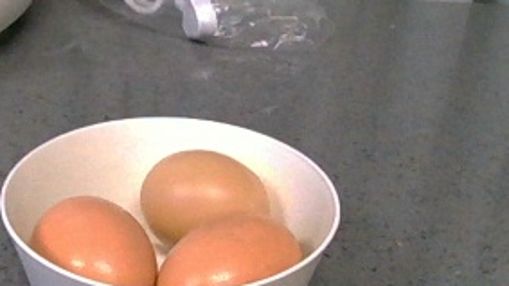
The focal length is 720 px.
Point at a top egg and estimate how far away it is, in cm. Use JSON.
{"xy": [195, 186], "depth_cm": 27.2}
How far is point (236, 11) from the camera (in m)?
0.522
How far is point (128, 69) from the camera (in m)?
0.485
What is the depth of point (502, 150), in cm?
39.4
